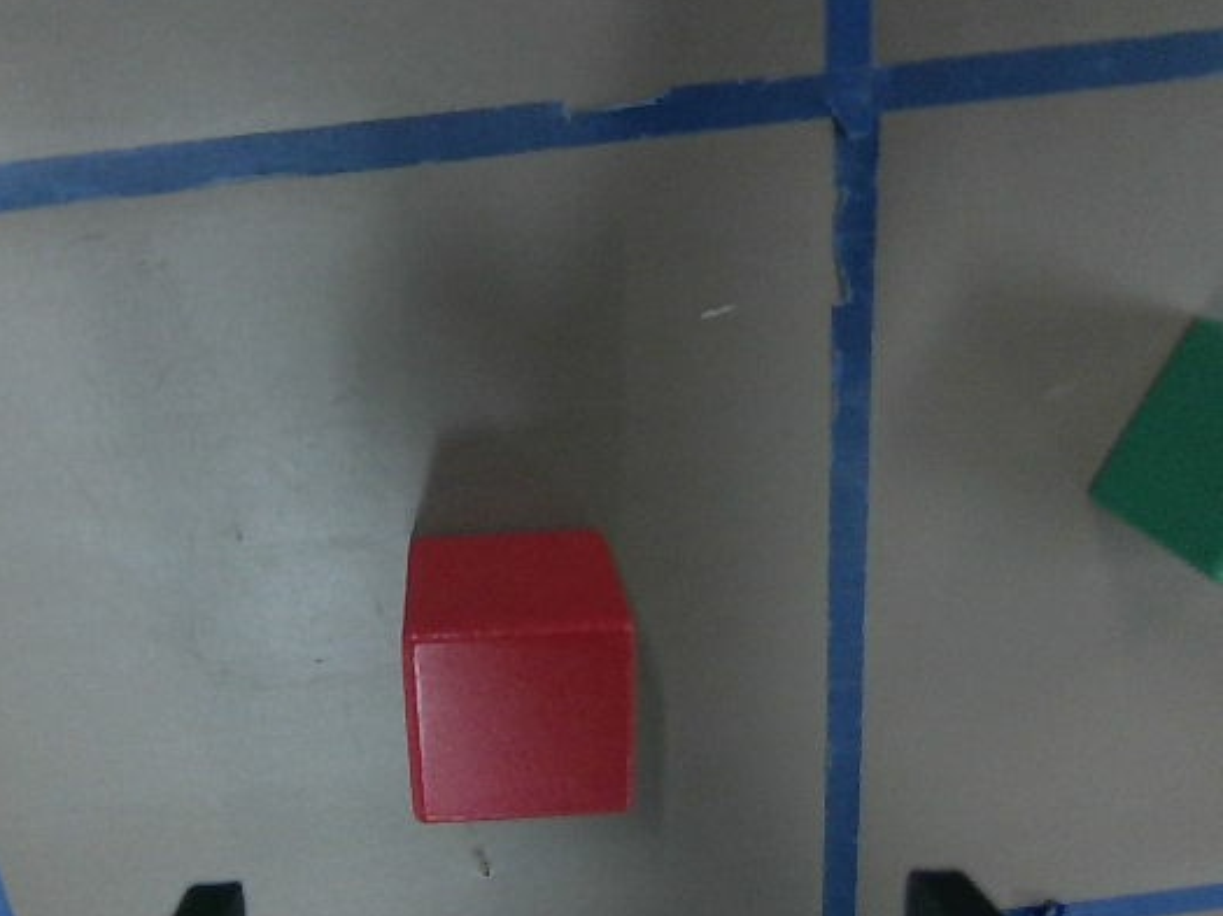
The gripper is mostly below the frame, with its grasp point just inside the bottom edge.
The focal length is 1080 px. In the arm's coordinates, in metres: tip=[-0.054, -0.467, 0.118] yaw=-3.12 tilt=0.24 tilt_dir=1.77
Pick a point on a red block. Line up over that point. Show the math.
Red block: at (518, 677)
Where the gripper would land: (532, 684)
Error right in the picture: about -0.003 m
Error up in the picture: about 0.001 m
Picture right, in the arm's axes = (cos(yaw), sin(yaw)) = (cos(-3.12), sin(-3.12)) = (-1.000, -0.022)
Picture up, in the arm's axes = (-sin(yaw), cos(yaw)) = (0.022, -1.000)
Move = error right * picture right + error up * picture up = -0.003 * (-1.000, -0.022) + 0.001 * (0.022, -1.000) = (0.003, -0.001) m
Goal = tip + move = (-0.054, -0.467) + (0.003, -0.001) = (-0.051, -0.468) m
Length of the move = sqrt(0.003^2 + (-0.001)^2) = 0.003 m
Lined up to begin with (within 0.02 m)? 0.003 < 0.02, so yes
